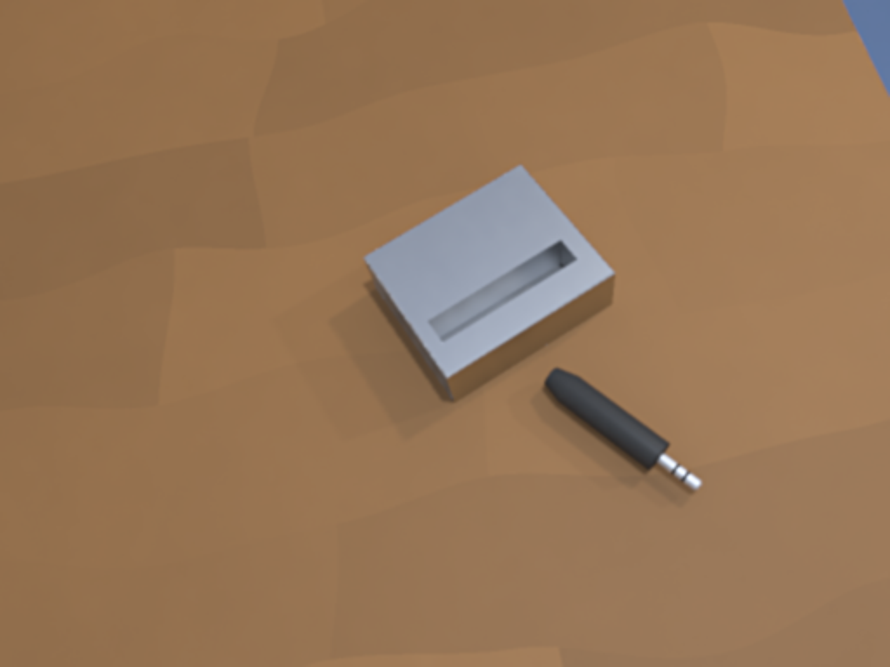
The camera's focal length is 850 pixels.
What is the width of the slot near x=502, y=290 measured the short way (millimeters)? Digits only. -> 9
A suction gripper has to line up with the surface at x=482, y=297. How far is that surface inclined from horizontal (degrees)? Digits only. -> 88
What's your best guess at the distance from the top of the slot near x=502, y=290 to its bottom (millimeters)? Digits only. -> 14
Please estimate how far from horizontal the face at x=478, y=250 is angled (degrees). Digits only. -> 0
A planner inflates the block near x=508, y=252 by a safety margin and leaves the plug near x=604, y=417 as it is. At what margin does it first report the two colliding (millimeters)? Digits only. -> 11
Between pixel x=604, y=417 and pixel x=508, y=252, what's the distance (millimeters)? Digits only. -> 60
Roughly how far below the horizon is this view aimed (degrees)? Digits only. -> 63
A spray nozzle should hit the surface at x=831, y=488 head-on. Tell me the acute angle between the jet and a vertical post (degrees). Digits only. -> 0
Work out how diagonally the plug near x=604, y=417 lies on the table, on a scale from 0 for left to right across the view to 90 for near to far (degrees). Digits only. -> 42
